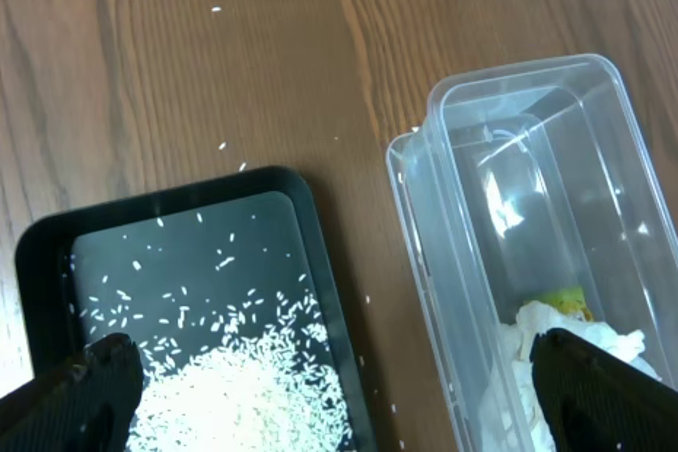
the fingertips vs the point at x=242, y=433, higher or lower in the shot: Higher
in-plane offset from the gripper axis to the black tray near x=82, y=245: Left: 172 mm / down: 105 mm
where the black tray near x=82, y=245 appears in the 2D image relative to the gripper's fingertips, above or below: Above
